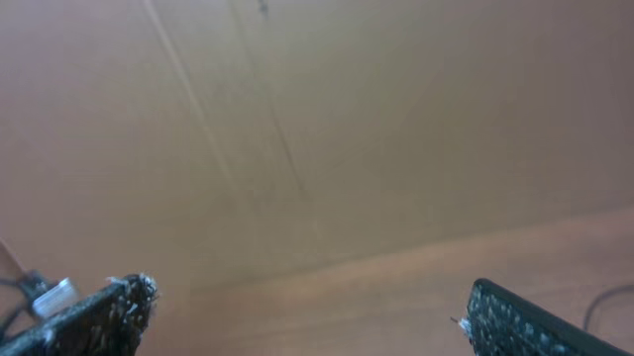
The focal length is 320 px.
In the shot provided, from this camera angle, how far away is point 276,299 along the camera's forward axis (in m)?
0.665

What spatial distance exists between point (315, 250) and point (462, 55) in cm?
46.6

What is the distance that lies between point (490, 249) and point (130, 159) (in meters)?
0.731

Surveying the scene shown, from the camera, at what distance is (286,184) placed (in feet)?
2.121

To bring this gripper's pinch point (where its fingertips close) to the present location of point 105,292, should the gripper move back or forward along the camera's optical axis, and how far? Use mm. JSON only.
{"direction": "back", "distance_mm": 17}

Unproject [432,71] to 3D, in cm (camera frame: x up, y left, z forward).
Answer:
(17.3, -19.4, 52.7)

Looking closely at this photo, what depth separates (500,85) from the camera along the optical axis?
52.2cm

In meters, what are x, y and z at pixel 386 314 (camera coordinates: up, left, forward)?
(-0.229, -0.120, 0.528)

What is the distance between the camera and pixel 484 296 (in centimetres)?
8.7

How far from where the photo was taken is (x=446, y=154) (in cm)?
58.0

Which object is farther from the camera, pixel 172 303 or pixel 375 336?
pixel 172 303

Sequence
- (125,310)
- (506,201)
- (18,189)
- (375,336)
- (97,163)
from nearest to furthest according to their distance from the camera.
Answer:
(125,310) → (375,336) → (506,201) → (97,163) → (18,189)

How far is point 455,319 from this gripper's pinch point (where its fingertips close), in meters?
0.471

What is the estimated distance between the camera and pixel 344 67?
21.36 inches

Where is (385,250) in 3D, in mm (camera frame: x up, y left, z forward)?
(-157, -151, 677)

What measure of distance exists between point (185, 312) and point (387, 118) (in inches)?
24.44

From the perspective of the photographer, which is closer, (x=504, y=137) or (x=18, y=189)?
(x=504, y=137)

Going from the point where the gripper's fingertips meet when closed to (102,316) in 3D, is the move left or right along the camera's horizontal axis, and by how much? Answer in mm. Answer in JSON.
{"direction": "left", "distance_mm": 47}

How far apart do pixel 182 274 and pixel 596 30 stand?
922 mm

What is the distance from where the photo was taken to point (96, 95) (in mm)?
621

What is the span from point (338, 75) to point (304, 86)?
0.062 m

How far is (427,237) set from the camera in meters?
0.652

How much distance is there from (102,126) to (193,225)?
276mm

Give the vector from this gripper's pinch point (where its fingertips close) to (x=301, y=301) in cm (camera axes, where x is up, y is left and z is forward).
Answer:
(-21.3, 2.5, 54.1)

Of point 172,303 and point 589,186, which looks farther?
point 172,303

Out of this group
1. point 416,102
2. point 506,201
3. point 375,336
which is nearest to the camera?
point 375,336

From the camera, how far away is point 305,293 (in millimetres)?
653
